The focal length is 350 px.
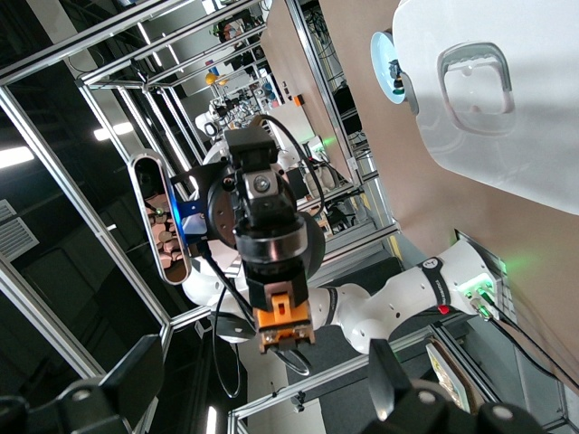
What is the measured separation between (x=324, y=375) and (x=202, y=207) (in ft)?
5.964

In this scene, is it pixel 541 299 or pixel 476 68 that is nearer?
pixel 476 68

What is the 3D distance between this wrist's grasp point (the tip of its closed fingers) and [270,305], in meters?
0.019

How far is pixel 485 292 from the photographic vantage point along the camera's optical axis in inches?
34.31

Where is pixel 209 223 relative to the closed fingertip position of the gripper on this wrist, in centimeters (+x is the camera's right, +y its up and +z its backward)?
(-5.9, 5.5, -13.5)

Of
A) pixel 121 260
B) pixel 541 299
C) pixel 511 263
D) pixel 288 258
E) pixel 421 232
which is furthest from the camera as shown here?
pixel 121 260

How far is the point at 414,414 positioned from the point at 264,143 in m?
0.155

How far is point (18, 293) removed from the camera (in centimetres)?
91.8

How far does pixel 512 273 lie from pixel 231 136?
78.1 cm

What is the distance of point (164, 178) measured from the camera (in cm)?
28.8

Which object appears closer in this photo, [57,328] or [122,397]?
[122,397]

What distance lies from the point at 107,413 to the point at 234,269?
24.5 cm

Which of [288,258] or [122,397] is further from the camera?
[288,258]

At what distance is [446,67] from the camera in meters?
0.391

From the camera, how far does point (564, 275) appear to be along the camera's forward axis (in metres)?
0.597

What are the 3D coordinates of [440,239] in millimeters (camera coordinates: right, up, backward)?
(478, -67, -1124)

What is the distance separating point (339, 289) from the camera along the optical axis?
95.4 centimetres

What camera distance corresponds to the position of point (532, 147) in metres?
0.314

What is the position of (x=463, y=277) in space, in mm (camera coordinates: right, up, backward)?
(425, -145, -861)

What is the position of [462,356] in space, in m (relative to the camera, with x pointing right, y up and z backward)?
(0.801, -0.649, -1.628)

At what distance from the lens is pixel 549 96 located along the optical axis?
0.273 m

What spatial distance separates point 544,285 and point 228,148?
723mm

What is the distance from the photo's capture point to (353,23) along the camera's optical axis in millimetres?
1054

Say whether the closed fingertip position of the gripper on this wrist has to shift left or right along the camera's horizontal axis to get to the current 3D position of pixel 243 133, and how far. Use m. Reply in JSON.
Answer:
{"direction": "left", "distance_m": 0.020}

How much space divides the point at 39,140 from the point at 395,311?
135.8 cm

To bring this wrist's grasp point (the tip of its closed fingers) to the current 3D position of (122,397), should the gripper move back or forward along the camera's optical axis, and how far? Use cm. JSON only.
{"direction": "back", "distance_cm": 4.9}

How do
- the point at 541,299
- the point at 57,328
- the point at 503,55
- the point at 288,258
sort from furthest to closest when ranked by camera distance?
the point at 57,328
the point at 541,299
the point at 503,55
the point at 288,258
